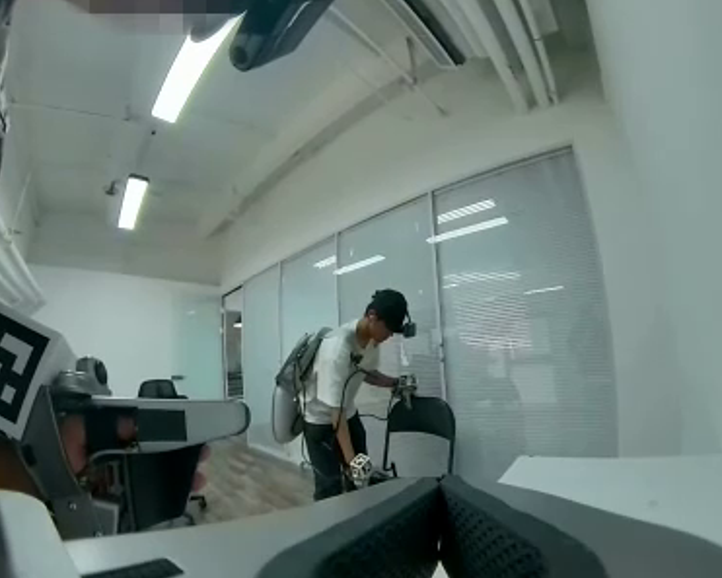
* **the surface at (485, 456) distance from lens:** 1.58 m.
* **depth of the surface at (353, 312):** 2.59 m.
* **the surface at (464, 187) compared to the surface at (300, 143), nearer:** The surface at (464, 187).
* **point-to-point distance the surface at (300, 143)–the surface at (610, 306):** 3.02 m.
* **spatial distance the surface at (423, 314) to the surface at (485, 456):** 1.08 m.
